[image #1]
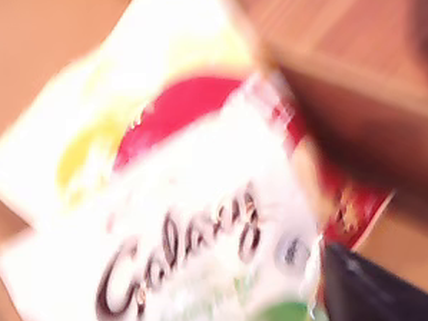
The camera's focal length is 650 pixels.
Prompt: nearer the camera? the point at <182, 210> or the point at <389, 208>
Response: the point at <182, 210>

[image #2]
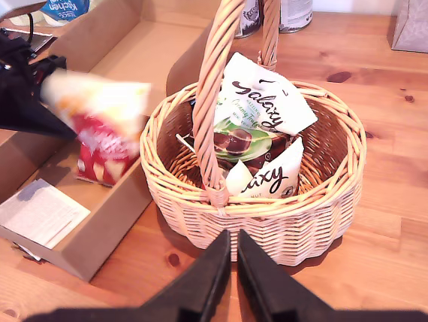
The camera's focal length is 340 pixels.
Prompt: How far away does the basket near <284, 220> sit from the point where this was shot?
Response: 274 mm

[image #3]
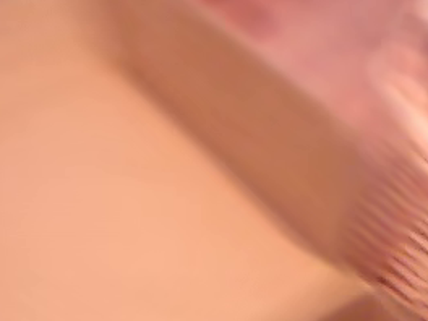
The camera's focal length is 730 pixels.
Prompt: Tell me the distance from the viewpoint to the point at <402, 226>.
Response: 308 mm

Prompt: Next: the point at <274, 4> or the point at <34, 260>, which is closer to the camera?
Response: the point at <34, 260>

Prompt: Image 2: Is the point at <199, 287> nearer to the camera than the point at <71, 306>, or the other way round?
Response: the point at <199, 287>

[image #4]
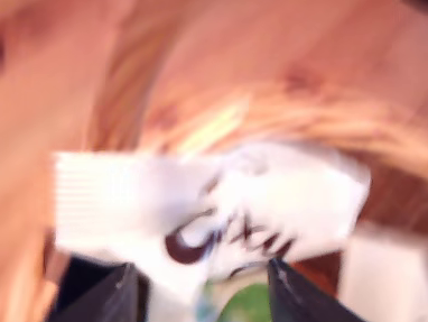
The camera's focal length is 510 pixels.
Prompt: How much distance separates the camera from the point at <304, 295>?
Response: 108 mm

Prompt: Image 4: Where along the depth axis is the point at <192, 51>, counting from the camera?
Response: 400 mm

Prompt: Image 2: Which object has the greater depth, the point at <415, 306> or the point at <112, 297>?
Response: the point at <112, 297>

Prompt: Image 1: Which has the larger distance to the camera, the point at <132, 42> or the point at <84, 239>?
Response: the point at <132, 42>

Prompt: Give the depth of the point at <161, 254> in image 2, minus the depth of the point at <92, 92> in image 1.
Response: 130 mm

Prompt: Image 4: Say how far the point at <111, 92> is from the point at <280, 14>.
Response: 170 mm

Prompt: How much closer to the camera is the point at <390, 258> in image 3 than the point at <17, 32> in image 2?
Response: 521 mm

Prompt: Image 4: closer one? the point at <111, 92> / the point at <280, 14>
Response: the point at <111, 92>

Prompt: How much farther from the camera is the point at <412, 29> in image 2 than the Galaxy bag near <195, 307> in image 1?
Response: 303 mm

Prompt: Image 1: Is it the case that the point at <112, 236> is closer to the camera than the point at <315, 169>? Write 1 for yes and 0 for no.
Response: 1

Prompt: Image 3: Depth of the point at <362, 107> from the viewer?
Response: 498 mm

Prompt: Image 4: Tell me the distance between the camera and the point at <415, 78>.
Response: 416 mm

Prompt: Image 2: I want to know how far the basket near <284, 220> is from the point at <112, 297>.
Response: 206 mm

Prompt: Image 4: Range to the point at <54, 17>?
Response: 403 mm

